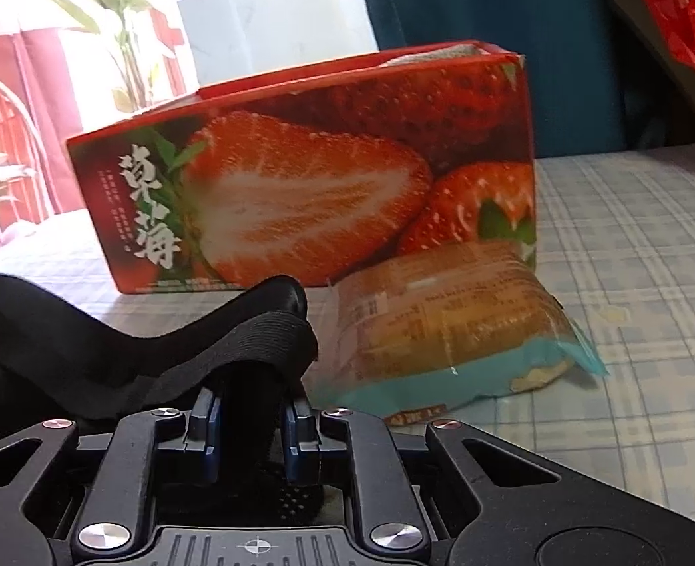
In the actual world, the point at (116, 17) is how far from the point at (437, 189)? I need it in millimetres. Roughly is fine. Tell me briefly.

Just about 853 millimeters.

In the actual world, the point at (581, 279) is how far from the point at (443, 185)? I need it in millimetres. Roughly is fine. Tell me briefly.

Just about 102 millimeters.

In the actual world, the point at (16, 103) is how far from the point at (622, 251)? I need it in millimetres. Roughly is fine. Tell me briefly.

Just about 781 millimeters.

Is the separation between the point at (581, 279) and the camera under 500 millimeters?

yes

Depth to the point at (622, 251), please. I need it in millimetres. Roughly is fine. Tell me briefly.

Approximately 295 millimeters.

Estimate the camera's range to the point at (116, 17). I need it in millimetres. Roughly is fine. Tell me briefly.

Estimated at 795 millimeters.

